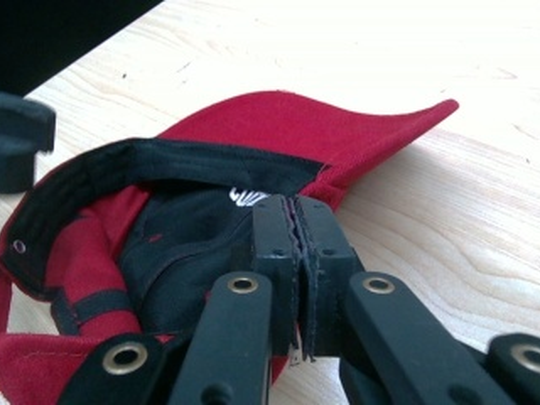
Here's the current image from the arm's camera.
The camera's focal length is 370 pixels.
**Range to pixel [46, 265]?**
18.6 centimeters

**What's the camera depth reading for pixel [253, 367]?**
5.2 centimeters

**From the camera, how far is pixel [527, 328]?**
17.0 centimeters

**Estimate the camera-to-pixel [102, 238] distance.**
20.9 centimeters

